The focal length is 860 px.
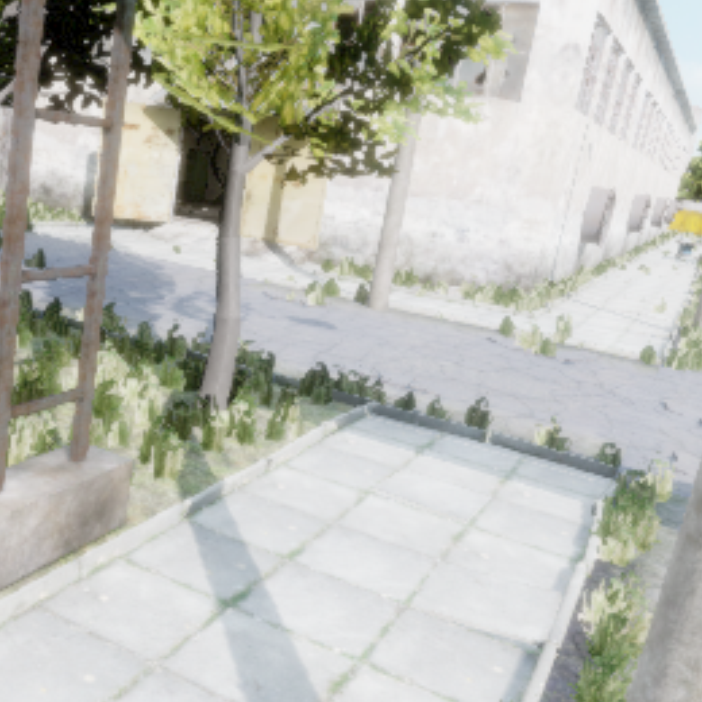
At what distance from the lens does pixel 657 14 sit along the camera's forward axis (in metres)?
35.5

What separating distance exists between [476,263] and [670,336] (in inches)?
216

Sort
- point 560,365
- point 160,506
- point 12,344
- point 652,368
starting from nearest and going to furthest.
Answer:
1. point 12,344
2. point 160,506
3. point 560,365
4. point 652,368

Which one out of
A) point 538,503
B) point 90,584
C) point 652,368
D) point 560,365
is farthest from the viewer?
point 652,368

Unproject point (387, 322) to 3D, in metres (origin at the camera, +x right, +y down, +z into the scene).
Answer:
(0.61, -0.60, 19.24)

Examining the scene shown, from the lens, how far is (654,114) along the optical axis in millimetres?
49484

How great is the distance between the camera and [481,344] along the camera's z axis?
18.5m

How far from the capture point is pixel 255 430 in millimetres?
9725

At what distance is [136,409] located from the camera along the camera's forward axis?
382 inches

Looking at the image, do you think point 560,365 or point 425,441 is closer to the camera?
point 425,441

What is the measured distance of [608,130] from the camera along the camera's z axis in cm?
3522

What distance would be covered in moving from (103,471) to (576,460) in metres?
6.48

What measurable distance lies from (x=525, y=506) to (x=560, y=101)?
58.6 feet

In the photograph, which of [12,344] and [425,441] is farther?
[425,441]

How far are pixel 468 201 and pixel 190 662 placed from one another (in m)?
22.0

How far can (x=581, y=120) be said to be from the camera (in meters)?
27.4

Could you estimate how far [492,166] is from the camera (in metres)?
25.8

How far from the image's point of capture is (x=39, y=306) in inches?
587

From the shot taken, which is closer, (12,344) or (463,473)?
(12,344)

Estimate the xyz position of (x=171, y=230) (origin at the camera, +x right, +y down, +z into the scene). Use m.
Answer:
(-6.21, -4.08, 28.78)

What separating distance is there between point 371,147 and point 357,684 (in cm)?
626

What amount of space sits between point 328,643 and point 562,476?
544cm

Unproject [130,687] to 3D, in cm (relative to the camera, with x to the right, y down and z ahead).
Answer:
(-134, 204, 506)
